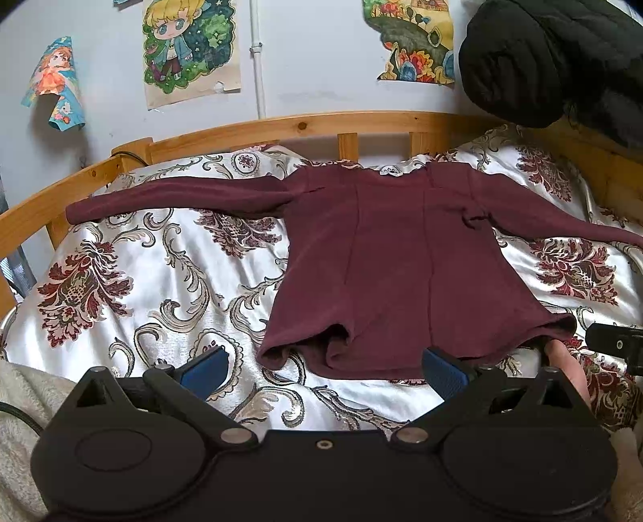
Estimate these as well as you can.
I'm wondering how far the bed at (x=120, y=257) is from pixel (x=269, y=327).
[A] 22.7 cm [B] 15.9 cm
A
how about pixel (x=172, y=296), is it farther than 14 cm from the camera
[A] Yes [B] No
A
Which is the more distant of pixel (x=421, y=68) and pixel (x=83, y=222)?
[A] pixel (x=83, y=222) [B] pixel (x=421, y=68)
B
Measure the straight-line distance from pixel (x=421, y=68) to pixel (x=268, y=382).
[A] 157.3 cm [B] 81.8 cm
B
